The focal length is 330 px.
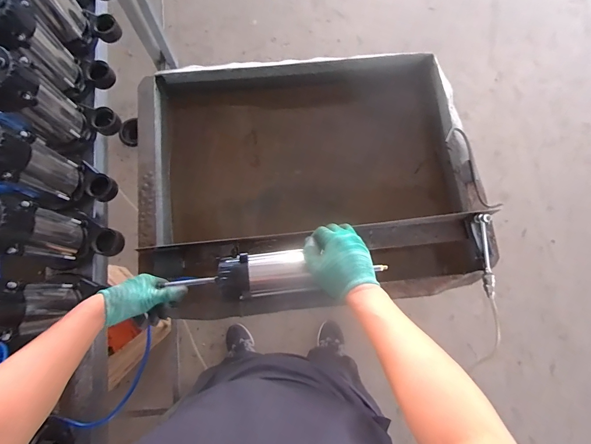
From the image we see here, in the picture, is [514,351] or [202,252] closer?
[202,252]

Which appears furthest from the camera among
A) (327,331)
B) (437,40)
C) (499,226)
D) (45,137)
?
(437,40)

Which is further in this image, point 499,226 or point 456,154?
point 499,226

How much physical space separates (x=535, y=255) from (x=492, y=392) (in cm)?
66.7

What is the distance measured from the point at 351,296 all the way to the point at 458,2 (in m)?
2.130

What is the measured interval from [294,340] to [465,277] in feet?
2.851

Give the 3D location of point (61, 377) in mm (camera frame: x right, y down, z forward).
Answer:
(-333, 221, 467)

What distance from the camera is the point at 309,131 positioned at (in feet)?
3.162

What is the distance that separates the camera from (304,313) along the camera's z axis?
141.7 cm

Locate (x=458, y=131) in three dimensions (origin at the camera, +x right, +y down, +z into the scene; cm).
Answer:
(39.3, -21.9, 81.2)

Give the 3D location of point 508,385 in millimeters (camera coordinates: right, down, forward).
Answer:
(937, 721, 1480)

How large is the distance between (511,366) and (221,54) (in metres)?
2.039

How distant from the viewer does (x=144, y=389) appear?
1.351m

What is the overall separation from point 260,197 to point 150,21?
1.009m

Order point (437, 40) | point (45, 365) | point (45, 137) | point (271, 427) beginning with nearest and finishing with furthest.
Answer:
1. point (271, 427)
2. point (45, 365)
3. point (45, 137)
4. point (437, 40)

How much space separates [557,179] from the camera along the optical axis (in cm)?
166.7

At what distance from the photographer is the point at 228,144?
949mm

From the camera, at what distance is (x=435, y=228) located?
2.415 ft

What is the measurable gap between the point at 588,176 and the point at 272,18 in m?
1.833

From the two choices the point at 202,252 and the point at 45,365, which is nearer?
the point at 45,365

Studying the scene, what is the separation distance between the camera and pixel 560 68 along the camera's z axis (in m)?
1.872

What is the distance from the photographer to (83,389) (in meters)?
0.646

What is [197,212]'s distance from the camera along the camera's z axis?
89.2 cm
